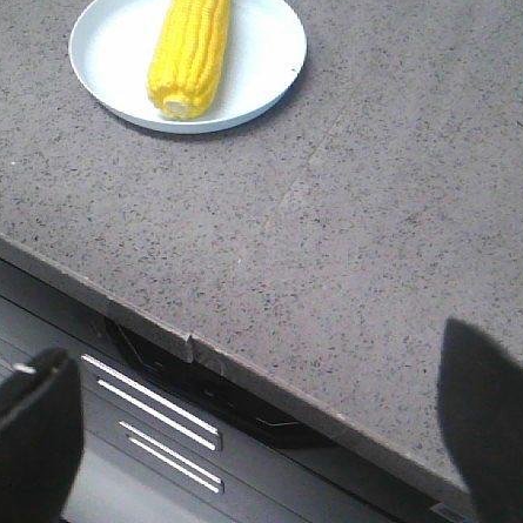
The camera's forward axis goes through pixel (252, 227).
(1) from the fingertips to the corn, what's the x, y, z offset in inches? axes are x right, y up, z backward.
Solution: [-1.9, 5.7, -11.2]
